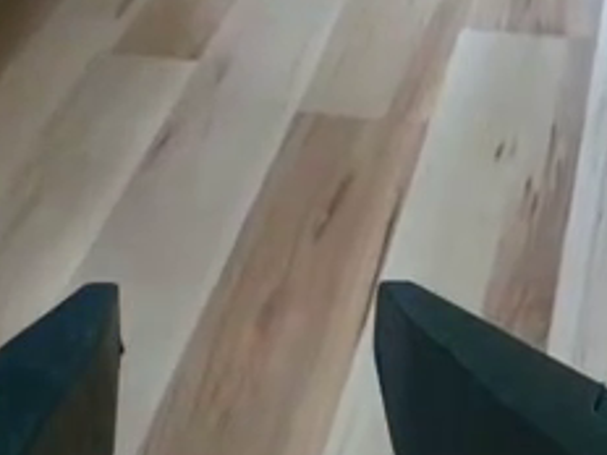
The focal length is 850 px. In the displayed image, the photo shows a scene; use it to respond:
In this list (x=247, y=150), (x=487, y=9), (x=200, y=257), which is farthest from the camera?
(x=487, y=9)

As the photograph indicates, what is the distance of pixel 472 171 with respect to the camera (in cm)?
25.8

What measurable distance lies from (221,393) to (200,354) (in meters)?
0.014

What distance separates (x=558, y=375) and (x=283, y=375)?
0.467ft

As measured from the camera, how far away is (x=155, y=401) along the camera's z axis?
0.218m

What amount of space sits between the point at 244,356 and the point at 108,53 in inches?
5.87

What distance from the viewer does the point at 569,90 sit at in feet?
0.900

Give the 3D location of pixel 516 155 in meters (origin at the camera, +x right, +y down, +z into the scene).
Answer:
(0.061, -0.022, 0.260)

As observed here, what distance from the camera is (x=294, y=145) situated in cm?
27.3

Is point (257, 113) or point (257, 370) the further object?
point (257, 113)

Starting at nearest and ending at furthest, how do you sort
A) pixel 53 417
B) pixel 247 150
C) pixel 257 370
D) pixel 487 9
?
pixel 53 417, pixel 257 370, pixel 247 150, pixel 487 9

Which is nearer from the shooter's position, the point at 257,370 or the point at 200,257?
the point at 257,370

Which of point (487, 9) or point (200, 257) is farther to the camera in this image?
point (487, 9)

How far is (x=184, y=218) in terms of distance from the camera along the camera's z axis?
0.846 ft

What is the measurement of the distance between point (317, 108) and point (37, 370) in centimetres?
21.5

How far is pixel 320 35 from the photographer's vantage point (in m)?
0.308

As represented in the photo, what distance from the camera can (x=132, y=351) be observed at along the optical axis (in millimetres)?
229

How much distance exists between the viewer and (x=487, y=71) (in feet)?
0.933

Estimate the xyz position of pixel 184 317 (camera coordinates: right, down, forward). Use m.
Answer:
(-0.034, 0.025, 0.235)

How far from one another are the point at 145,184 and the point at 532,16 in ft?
0.475

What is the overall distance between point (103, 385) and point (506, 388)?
0.040 meters

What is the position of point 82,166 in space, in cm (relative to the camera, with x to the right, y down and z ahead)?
(-7.5, -2.1, 27.8)

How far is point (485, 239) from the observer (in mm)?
241
